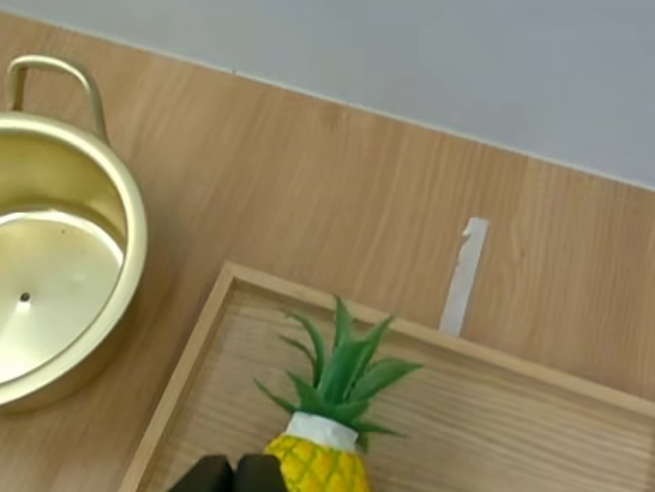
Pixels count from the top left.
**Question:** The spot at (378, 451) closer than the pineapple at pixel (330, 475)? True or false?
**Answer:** false

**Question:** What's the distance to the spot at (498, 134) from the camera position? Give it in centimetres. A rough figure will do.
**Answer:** 44 centimetres

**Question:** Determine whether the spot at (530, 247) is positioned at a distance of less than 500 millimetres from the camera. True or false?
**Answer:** true

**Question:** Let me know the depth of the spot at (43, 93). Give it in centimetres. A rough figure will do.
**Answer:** 46 centimetres

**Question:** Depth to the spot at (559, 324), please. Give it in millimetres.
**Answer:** 385 millimetres

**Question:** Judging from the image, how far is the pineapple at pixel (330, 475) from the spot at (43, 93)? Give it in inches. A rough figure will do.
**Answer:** 13 inches

